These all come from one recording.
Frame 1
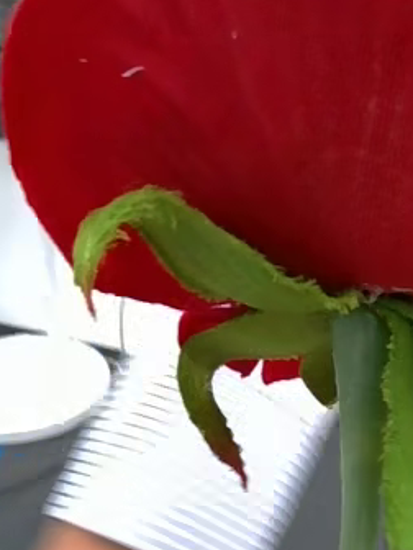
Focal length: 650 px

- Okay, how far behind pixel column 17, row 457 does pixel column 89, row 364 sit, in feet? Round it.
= 1
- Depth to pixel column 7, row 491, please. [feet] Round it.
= 5
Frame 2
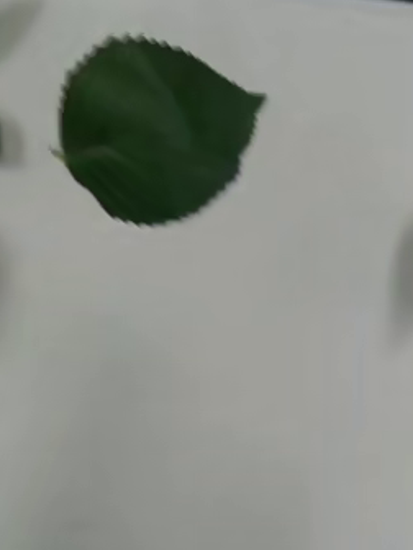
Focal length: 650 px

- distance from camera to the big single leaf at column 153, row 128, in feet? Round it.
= 1
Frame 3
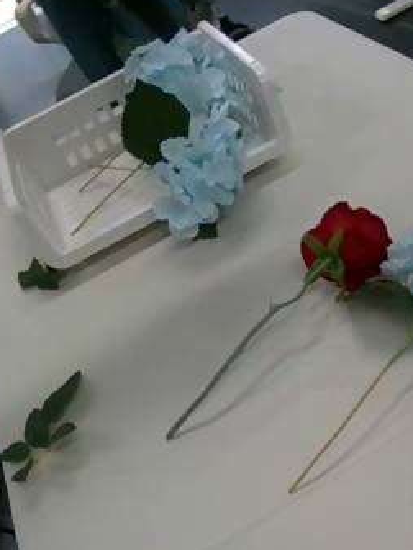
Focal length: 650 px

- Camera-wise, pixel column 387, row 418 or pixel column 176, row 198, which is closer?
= pixel column 387, row 418
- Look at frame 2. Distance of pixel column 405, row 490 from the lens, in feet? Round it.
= 1
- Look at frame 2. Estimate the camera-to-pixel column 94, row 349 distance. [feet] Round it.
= 1
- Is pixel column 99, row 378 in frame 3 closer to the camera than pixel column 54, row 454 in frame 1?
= Yes
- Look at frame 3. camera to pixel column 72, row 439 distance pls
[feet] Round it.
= 2
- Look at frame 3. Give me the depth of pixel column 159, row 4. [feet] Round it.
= 2
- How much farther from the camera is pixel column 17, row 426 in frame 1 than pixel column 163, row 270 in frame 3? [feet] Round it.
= 3
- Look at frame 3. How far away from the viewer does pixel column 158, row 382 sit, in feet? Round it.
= 2
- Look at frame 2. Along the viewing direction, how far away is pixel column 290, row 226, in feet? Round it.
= 1
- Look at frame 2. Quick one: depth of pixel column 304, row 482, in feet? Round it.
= 1
